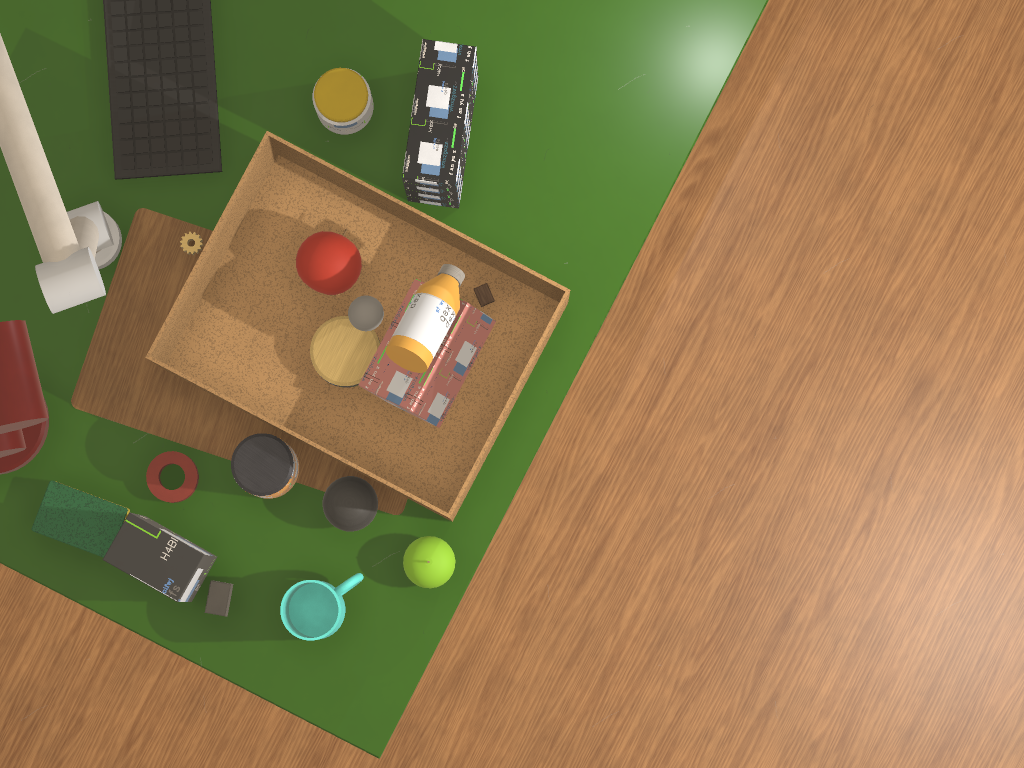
<question>Give the depth of the spot at pixel [140, 543] relative to the camera. I need it in m. Digits only.</question>
<answer>3.8</answer>
<question>Can you measure the jar at [343, 101] to the block at [484, 295]? I need it in m. Digits only.</question>
<answer>0.3</answer>
<question>i need the depth for the jar at [343, 101]
I need it in m. Digits only.</question>
<answer>3.9</answer>
<question>Distance of the block at [484, 295] from the lens? I need it in m. Digits only.</question>
<answer>4.0</answer>
<question>What's the depth of the bottle at [426, 321] in this frame? I need it in m. Digits only.</question>
<answer>3.9</answer>
<question>Pick the nearer of the ball at [365, 313] and the spot at pixel [499, 535].</question>
<answer>ball at [365, 313]</answer>
<question>ok so the spot at pixel [877, 751] and the spot at pixel [190, 343], which one is further away from the camera in this shot</question>
<answer>spot at pixel [877, 751]</answer>
